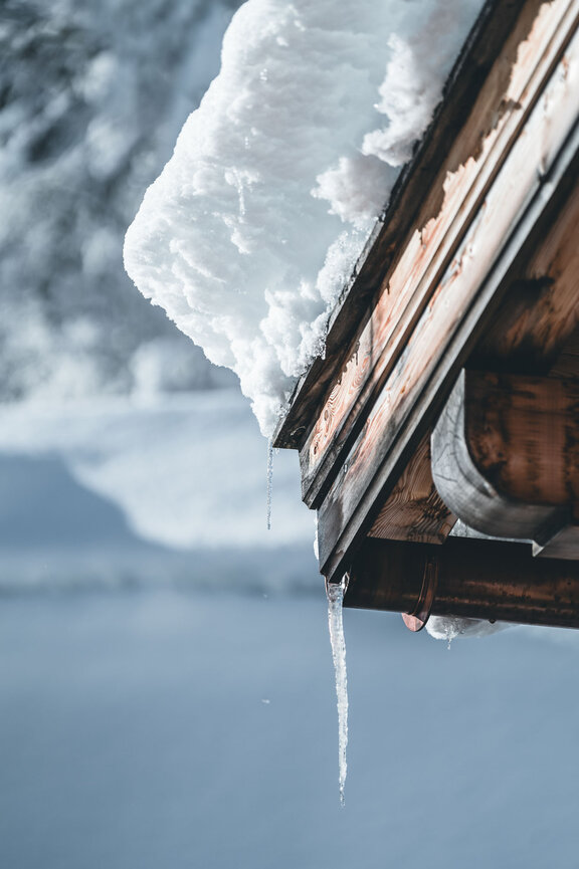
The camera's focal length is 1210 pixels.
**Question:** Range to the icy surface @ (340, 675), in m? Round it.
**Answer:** 1.99 m

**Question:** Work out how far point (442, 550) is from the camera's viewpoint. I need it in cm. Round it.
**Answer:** 180 cm

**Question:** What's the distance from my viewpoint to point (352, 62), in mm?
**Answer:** 1465 mm

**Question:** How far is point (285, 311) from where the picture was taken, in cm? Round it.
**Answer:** 167 cm

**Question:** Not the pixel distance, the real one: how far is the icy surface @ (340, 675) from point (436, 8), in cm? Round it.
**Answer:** 108 cm

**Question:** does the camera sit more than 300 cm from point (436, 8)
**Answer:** No

